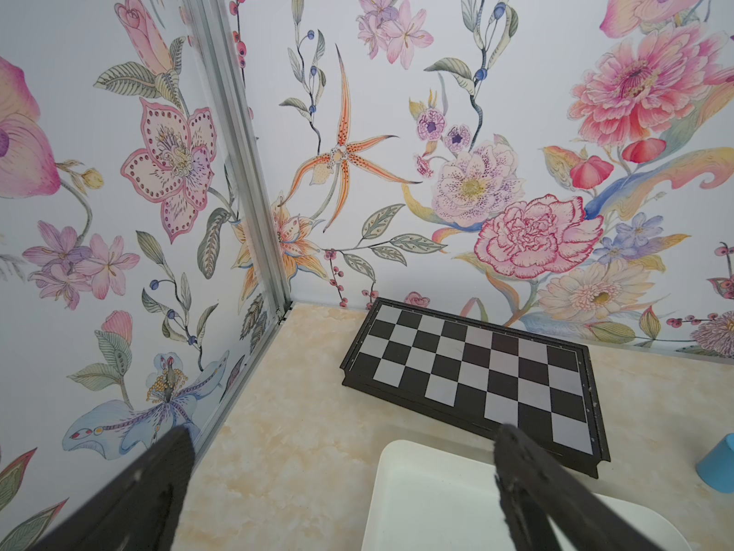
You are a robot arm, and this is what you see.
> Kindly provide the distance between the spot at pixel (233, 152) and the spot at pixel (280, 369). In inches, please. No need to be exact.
13in
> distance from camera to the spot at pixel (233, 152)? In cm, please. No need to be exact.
46cm
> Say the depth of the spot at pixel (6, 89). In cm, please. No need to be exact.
21cm
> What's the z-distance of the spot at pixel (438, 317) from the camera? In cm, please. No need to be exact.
52cm
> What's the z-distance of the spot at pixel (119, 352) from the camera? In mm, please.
326mm
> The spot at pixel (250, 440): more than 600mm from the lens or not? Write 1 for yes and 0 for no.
0
